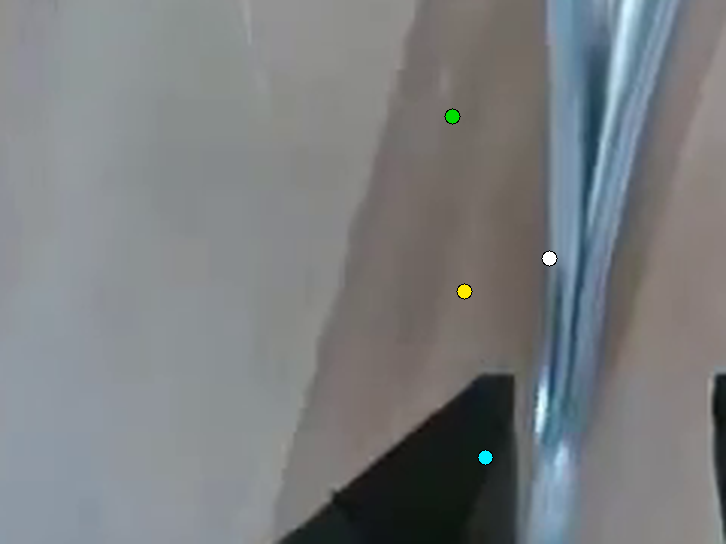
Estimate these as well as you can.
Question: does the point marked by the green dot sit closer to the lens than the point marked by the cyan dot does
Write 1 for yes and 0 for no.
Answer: 0

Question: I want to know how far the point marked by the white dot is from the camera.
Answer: 143 mm

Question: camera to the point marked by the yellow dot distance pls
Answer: 146 mm

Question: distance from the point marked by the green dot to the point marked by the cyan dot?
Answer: 73 mm

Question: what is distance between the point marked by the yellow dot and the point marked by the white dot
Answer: 14 mm

